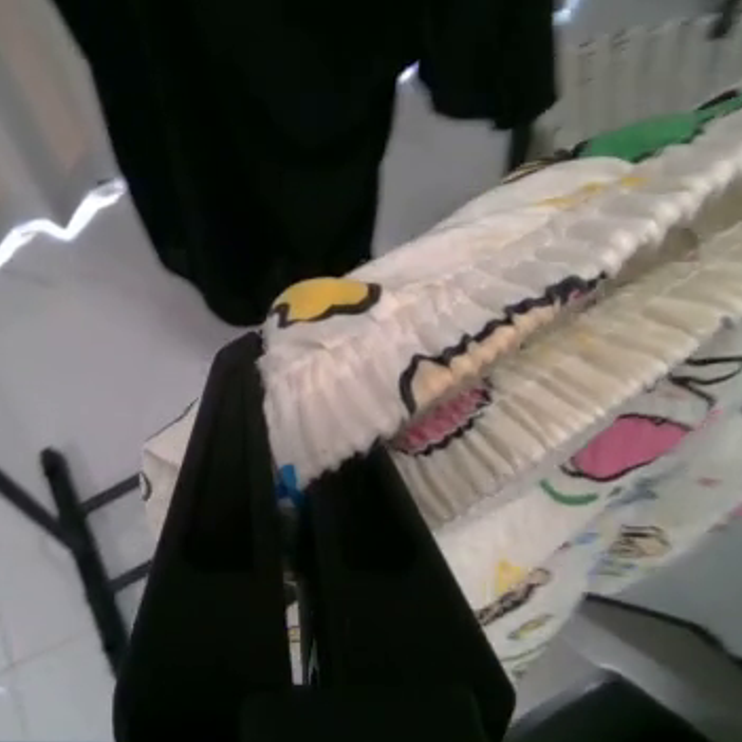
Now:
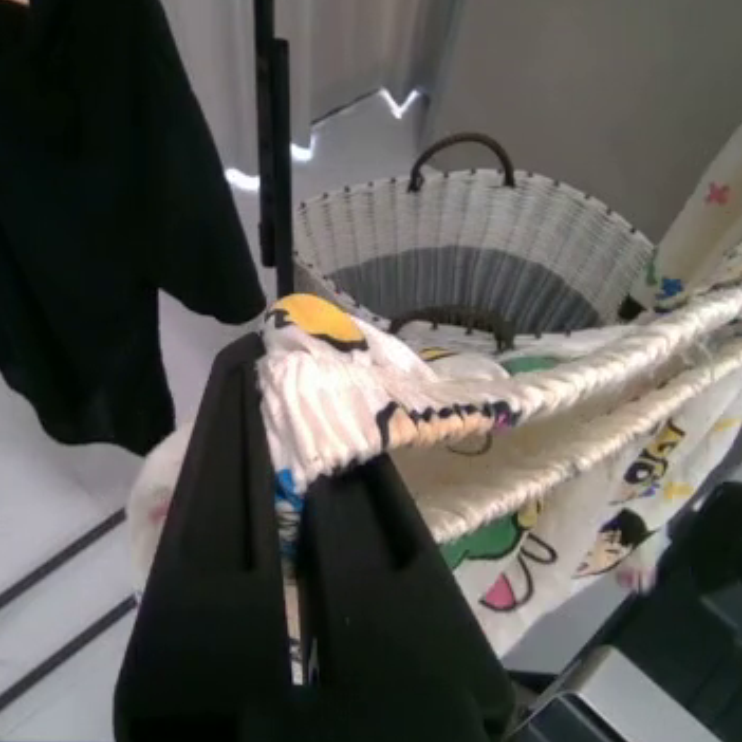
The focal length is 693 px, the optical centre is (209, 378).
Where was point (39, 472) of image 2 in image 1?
[207, 351]
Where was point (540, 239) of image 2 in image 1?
out of view
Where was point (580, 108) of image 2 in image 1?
out of view
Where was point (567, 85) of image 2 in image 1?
out of view
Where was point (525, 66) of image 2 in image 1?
out of view
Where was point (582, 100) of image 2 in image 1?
out of view
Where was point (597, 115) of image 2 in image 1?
out of view
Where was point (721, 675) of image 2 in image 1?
out of view
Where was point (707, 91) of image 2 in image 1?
out of view
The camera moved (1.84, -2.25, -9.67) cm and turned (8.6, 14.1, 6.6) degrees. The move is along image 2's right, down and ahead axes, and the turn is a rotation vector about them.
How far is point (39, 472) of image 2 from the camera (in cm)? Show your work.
Match in image 1: (207, 351)
Lens distortion: small
Without the rotation = (207, 351) rotated by (-8.6, -14.1, -6.6) degrees = (35, 467)
Parallax in y = 467 - 472 = -5 px, too small to triangulate
Depth by eye ~ 129.2 cm
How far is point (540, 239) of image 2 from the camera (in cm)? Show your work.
Match in image 1: out of view, so can't triangulate
Depth by eye ~ 103.3 cm
